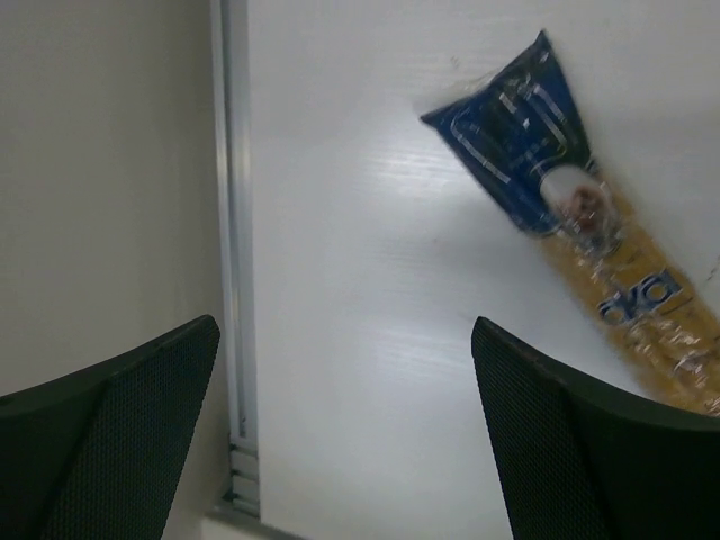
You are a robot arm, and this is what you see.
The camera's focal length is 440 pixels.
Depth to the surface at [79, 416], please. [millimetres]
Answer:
Estimated at 77 mm.
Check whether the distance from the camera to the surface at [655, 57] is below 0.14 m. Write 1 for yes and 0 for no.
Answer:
0
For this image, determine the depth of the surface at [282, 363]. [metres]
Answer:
The camera is 0.381 m from the surface at [282, 363].
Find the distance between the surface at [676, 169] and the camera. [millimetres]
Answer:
The surface at [676, 169] sits about 250 mm away.
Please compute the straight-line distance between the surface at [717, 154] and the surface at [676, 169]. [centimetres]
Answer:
Approximately 1.9 cm.
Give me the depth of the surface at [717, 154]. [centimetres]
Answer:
Close to 24.2 cm.
